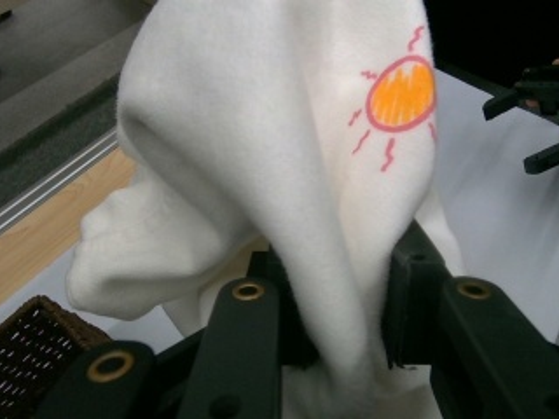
Q1. Can you estimate how far the orange sun at (402, 95) is from the surface at (32, 262)? Measure in inches.
A1. Just about 20 inches.

Q2. Can you estimate how far the white cloth at (280, 164) is from the surface at (53, 358)? Measure in inches.
A2. Just about 15 inches.

Q3. Can you estimate how far the surface at (48, 70) is from the surface at (439, 381)? Measure in inches.
A3. Just about 71 inches.

Q4. Can you estimate how far the surface at (383, 358) is from the surface at (364, 67)? Measure in inches.
A4. Just about 3 inches.

